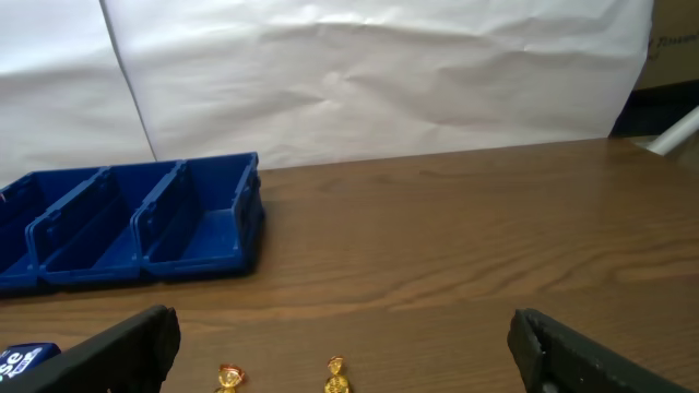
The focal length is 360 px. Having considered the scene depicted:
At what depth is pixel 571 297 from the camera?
325 mm

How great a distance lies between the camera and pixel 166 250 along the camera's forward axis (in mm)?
382

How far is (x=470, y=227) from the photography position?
432 millimetres

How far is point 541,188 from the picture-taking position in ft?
1.655

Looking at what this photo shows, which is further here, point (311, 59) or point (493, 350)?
point (311, 59)

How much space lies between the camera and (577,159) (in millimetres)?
579

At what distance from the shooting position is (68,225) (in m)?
0.379

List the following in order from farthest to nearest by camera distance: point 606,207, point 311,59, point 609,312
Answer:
1. point 311,59
2. point 606,207
3. point 609,312

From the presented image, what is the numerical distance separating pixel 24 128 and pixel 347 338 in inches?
23.68

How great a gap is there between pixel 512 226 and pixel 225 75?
0.451m

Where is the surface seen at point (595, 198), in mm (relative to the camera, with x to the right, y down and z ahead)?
(330, -3, 471)

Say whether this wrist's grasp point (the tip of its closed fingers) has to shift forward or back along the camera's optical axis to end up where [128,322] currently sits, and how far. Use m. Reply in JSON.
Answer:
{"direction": "back", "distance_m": 0.020}

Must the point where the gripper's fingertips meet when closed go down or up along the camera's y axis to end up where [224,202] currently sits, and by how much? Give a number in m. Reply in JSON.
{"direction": "up", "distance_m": 0.027}

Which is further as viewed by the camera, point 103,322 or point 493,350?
point 103,322

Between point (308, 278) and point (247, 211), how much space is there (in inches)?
3.92

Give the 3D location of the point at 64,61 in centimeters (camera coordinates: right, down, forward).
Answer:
(-40.1, -19.7, 50.4)

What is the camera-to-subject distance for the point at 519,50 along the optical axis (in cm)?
55.8

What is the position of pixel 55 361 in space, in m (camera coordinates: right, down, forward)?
(-0.052, 0.029, 0.063)

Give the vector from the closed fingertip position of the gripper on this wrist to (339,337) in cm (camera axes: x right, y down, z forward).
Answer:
(-0.7, 8.7, 20.4)

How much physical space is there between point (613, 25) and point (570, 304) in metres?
0.485

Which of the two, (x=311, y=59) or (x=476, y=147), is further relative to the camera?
(x=476, y=147)

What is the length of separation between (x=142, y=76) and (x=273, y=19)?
21.3 cm

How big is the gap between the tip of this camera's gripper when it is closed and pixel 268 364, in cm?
22.1

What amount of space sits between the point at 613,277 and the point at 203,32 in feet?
1.900

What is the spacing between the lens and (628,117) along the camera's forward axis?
77.2 centimetres

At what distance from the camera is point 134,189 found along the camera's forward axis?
47.6 cm

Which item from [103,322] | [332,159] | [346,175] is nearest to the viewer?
[103,322]
